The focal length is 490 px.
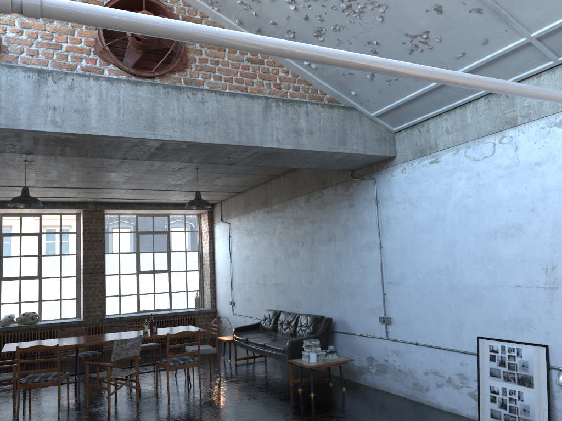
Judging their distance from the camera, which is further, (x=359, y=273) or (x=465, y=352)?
(x=359, y=273)

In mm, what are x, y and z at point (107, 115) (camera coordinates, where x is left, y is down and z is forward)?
(1894, -1038, 5307)

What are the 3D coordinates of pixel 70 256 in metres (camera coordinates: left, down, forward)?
(5.77, 1.27, 13.34)

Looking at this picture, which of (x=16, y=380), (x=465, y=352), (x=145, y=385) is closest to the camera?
(x=465, y=352)

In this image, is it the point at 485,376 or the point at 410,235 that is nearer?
the point at 485,376

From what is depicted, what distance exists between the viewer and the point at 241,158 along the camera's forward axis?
6667mm

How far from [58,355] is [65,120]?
363 cm

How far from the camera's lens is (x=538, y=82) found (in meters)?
5.06

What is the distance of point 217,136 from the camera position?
586 cm

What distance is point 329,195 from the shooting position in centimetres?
870

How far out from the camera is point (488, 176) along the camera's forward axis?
5611mm

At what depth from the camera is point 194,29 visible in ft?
7.93

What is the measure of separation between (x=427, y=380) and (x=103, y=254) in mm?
9393

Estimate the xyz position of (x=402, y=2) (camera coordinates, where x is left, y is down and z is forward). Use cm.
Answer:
(-121, -208, 485)

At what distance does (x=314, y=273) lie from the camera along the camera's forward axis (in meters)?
9.14

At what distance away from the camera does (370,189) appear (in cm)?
760

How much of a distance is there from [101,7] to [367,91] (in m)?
4.68

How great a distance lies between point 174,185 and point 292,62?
553 cm

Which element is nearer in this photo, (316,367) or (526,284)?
(526,284)

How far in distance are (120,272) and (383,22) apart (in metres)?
11.0

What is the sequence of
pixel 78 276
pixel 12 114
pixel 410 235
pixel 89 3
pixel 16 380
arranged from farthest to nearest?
pixel 78 276
pixel 16 380
pixel 410 235
pixel 89 3
pixel 12 114

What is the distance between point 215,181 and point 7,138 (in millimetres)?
5854

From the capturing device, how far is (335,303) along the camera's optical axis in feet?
27.8
